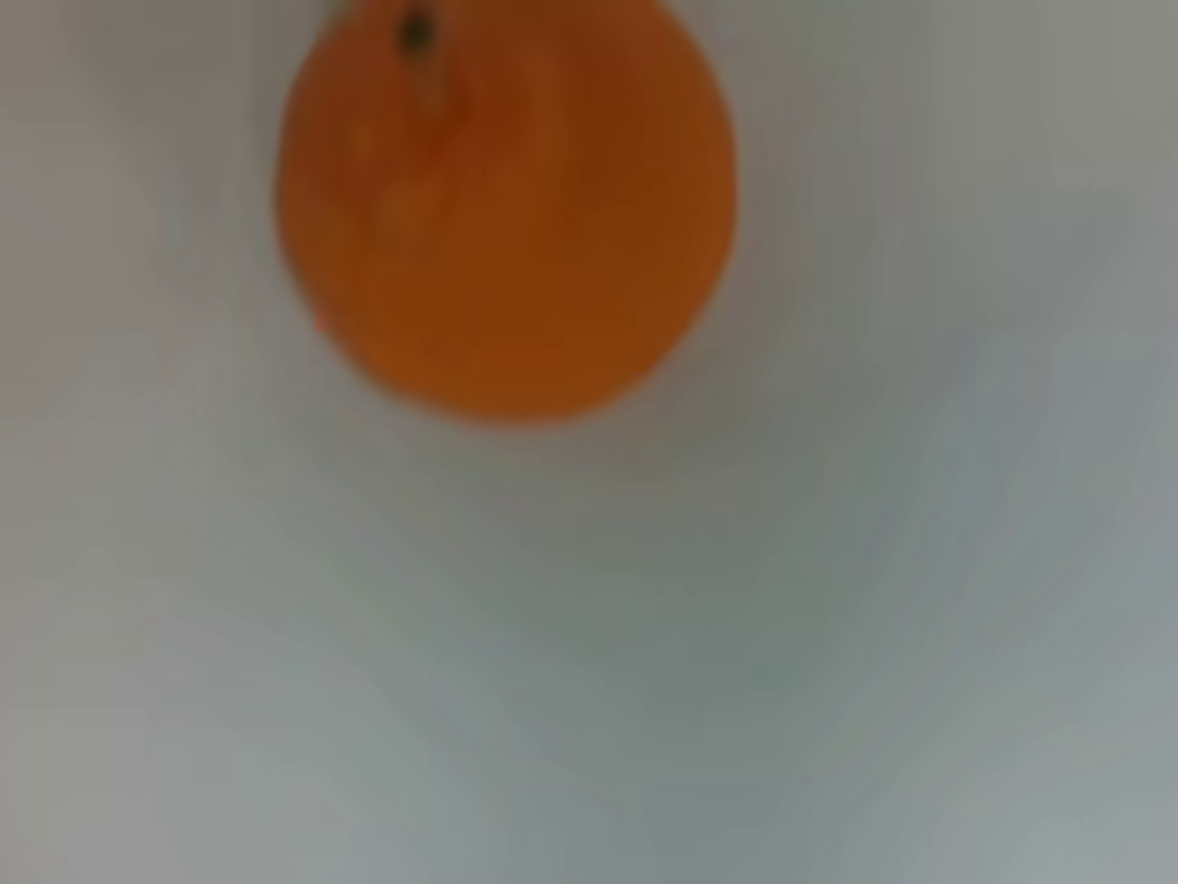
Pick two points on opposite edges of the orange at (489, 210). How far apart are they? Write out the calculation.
Real span ≈ 9.0 cm
Endpoints: (277, 210), (734, 210)
Span in the image = 734 - 277 = 457 px
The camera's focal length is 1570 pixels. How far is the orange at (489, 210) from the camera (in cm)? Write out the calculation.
Distance = focal length · real span / span in the image = 1570 · 9.0 / 457 = 30.9 cm
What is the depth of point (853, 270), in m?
0.336
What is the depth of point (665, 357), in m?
0.330
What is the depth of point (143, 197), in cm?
33.7
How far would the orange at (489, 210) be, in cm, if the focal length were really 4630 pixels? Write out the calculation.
Distance = focal length · real span / span in the image = 4630 · 9.0 / 457 = 91.2 cm
